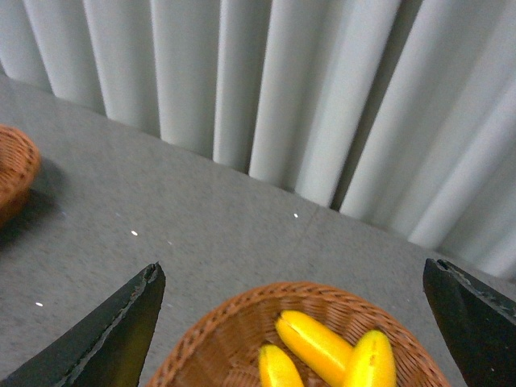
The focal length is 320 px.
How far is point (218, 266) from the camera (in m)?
0.42
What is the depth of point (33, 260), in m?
0.39
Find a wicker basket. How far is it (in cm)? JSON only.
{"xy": [215, 354], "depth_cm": 30.0}
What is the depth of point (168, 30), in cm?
48.0
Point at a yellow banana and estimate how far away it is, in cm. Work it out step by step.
Location: (312, 342)
Endpoints: (302, 360), (328, 328)
Span in pixels = sqrt((328 - 302)**2 + (360 - 328)**2) = 41 px
Real span ~ 3.9 cm
Depth = focal length * real span / span in pixels = 320 * 3.9 / 41 = 30.4 cm
